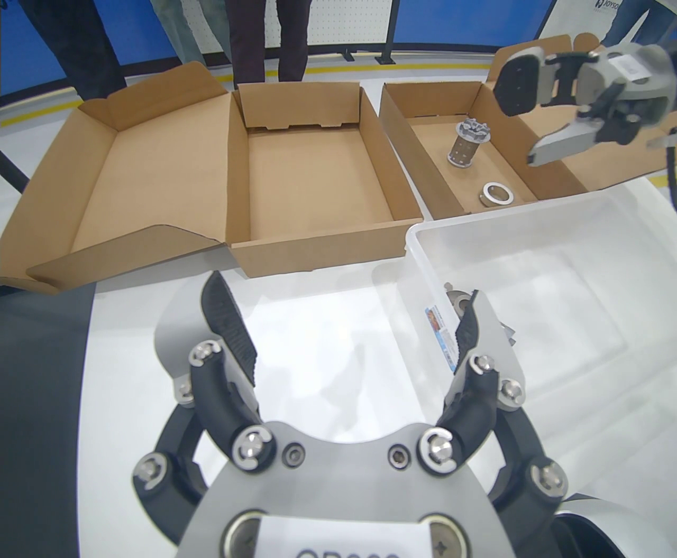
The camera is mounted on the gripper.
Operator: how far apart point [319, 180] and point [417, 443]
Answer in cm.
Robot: 39.2
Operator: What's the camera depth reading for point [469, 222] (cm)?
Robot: 26.2
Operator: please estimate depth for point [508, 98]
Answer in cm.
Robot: 22.6
